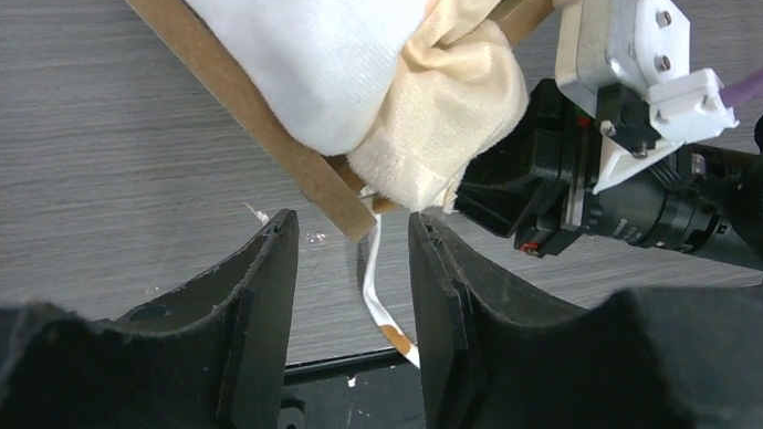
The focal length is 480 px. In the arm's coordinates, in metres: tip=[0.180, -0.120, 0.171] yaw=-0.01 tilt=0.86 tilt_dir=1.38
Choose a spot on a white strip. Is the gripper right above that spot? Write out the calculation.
White strip: at (384, 318)
Spot straight below the gripper: (350, 217)
Gap right in the picture: about 0.049 m
Gap up in the picture: about -0.091 m
Picture right, in the arm's axes = (cos(yaw), sin(yaw)) = (cos(-0.01), sin(-0.01)) = (1.000, -0.010)
Picture up, in the arm's axes = (-sin(yaw), cos(yaw)) = (0.010, 1.000)
Move = gap right * picture right + gap up * picture up = 0.049 * (1.000, -0.010) + (-0.091) * (0.010, 1.000) = (0.048, -0.091) m
Target = tip + move = (0.180, -0.120) + (0.048, -0.091) = (0.228, -0.211) m
Length of the move = sqrt(0.048^2 + (-0.091)^2) = 0.103 m
Lined up (within 0.02 m)? 0.103 >= 0.02, so no
